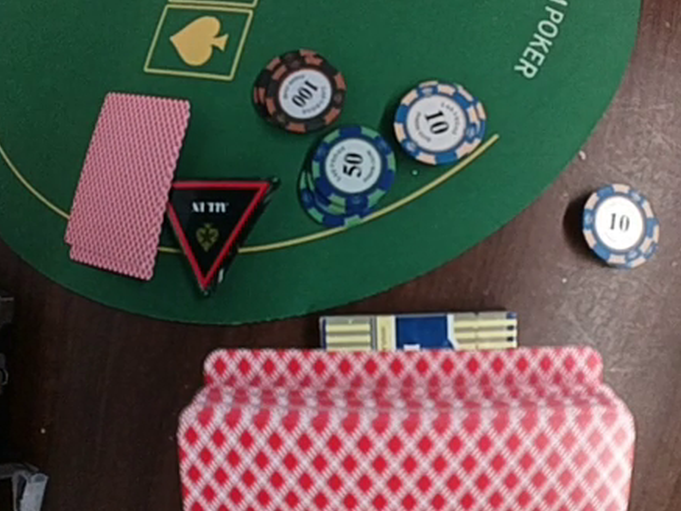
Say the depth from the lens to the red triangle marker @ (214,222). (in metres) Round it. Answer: 0.25 m
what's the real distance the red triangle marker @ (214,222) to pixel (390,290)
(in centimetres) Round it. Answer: 9 cm
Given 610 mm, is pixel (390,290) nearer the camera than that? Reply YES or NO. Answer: YES
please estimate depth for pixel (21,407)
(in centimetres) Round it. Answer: 28 cm
